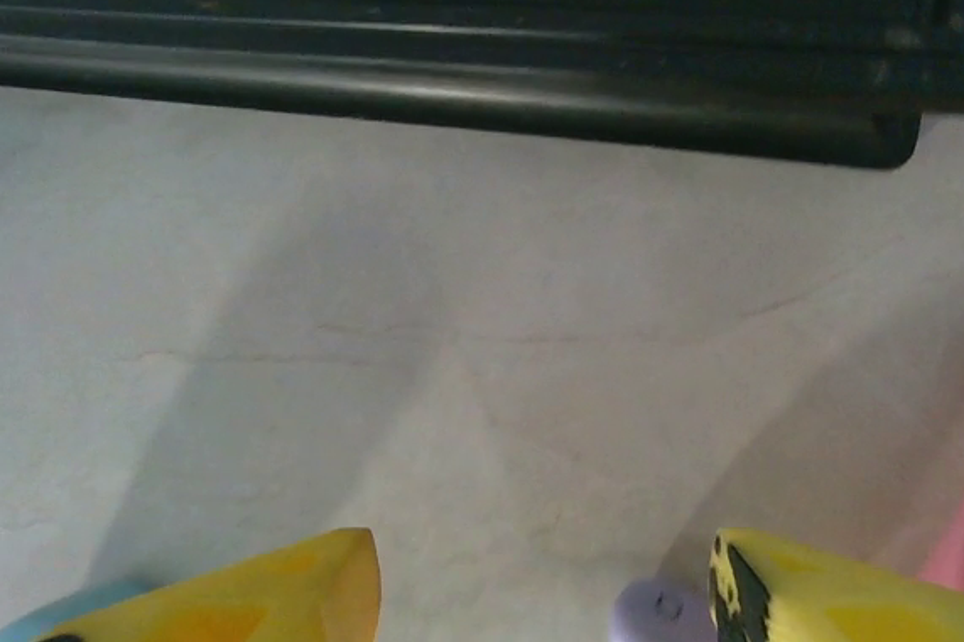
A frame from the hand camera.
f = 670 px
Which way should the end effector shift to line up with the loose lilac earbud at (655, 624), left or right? Right, no doubt.
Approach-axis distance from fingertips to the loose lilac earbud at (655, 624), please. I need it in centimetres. About 0.6 cm along the axis.
